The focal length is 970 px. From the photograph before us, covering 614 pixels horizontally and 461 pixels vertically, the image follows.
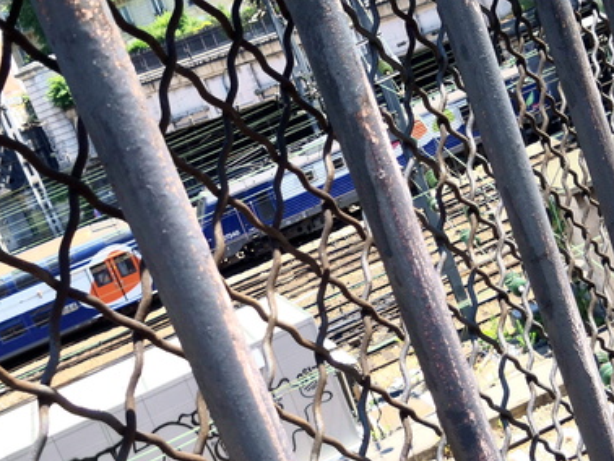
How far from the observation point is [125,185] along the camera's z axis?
3.72 ft

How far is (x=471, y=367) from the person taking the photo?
1.60m

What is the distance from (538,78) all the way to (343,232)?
53.5 feet

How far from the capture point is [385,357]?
474 inches

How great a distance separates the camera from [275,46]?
26.9m

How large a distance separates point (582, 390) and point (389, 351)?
10.5m

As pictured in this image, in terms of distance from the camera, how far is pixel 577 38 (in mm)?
1913

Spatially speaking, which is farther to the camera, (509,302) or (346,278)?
(346,278)

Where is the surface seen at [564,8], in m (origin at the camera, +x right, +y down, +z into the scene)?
(0.50, -0.43, 1.91)

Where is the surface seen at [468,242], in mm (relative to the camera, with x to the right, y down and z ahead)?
(315, 25, 1897)

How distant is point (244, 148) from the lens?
73.5 feet

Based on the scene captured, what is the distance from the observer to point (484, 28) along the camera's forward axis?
5.44ft

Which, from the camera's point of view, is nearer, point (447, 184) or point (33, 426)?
point (447, 184)

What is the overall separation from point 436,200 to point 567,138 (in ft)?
2.50

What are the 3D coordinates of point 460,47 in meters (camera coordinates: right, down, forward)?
(0.26, -0.31, 1.68)

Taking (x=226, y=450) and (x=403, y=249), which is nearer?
(x=226, y=450)

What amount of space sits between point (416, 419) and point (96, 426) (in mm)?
8481

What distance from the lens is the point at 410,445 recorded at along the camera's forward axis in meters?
1.64

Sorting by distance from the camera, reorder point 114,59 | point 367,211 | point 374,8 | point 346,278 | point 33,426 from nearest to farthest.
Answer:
point 114,59 < point 367,211 < point 374,8 < point 33,426 < point 346,278

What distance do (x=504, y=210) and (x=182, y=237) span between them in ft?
2.85

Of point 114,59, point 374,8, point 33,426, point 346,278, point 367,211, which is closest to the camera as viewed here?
point 114,59

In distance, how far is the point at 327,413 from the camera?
1023 centimetres

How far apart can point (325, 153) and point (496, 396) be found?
29.6ft
